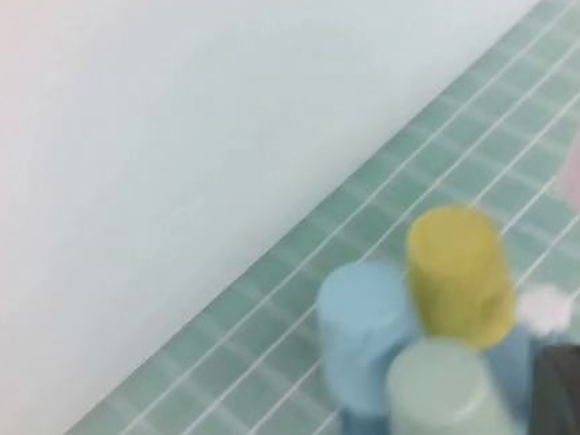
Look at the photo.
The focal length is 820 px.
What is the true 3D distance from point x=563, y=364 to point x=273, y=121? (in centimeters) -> 46.8 centimeters.
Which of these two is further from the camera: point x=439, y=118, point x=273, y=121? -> Point x=439, y=118.
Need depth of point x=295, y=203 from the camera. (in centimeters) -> 62.6 centimeters.
